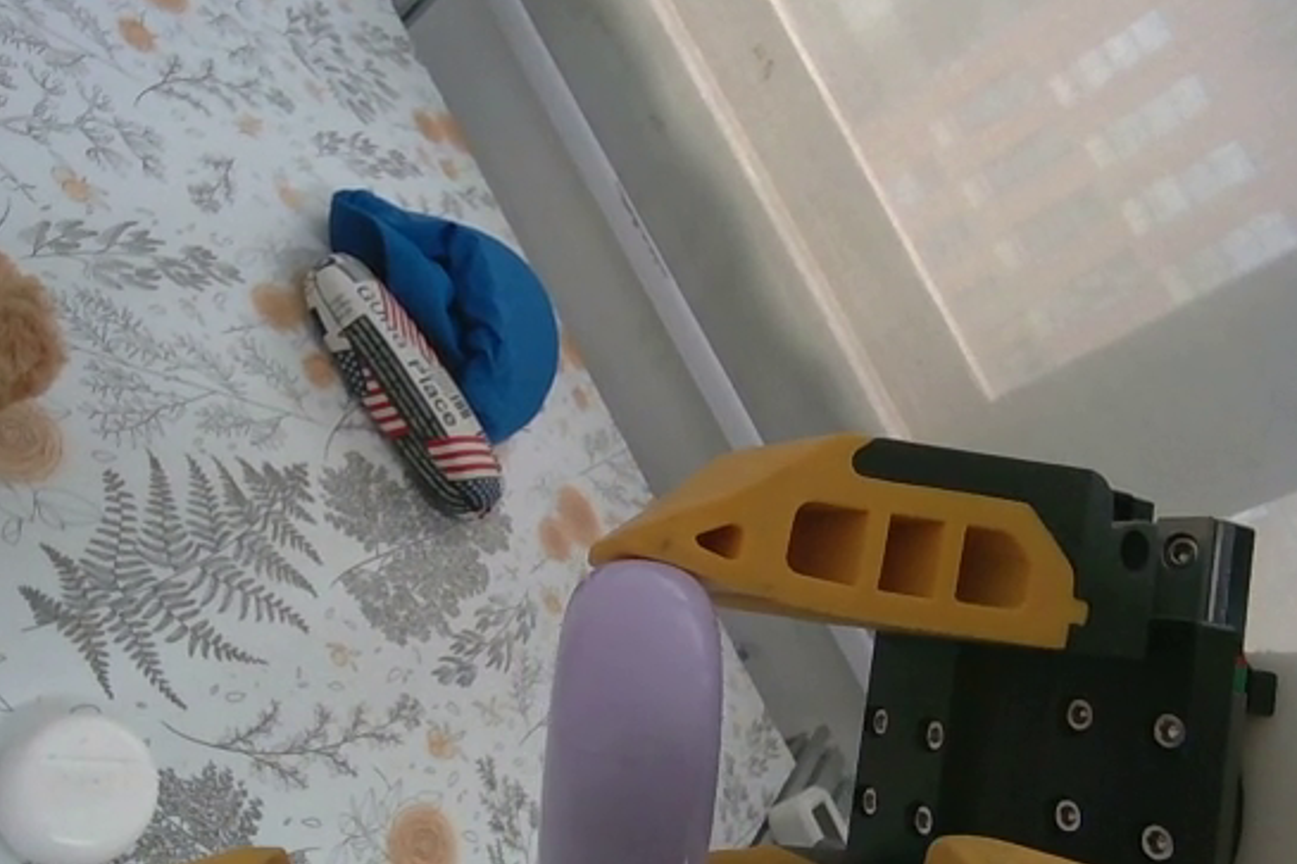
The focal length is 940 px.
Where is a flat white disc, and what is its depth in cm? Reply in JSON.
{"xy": [72, 786], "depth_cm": 29.1}
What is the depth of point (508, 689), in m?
0.508
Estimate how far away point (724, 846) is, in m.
0.613
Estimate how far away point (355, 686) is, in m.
0.426
